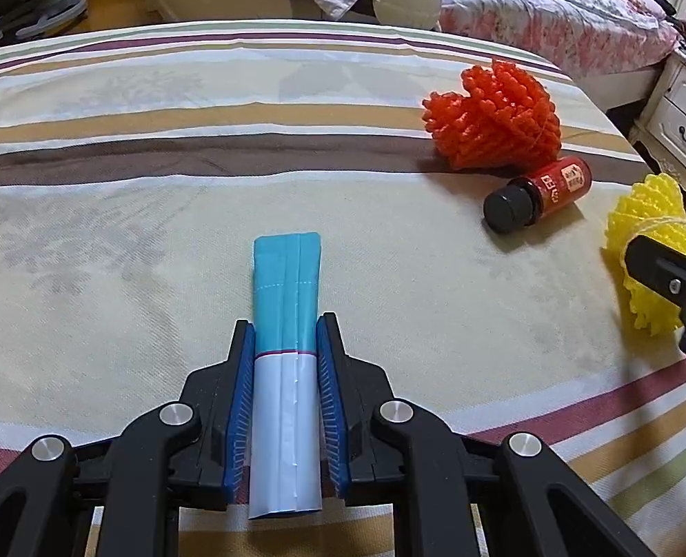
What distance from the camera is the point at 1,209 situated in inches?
5.56

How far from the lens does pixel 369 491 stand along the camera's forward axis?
71mm

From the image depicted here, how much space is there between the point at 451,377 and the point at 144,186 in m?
0.144

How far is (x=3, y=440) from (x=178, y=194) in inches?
4.71

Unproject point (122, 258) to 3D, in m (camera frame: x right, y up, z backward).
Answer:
(-0.081, 0.006, -0.142)

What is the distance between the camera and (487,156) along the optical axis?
0.188 m

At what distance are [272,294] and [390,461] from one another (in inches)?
2.66

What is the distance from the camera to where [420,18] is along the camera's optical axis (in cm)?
45.7

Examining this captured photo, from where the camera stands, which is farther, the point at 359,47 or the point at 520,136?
the point at 359,47

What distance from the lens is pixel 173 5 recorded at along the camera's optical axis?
4.424 ft

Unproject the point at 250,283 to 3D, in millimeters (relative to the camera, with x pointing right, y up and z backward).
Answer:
(-32, -2, -146)

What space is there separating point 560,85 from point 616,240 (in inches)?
8.12

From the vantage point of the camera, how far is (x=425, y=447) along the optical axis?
73mm

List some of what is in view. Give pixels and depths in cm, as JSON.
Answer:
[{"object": "blue-white packet", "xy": [284, 365], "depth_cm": 11.0}]

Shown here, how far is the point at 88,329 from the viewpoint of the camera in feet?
0.403

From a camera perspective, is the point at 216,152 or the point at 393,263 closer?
the point at 393,263

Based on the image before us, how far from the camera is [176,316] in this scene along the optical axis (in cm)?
13.3

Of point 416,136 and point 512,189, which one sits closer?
point 512,189
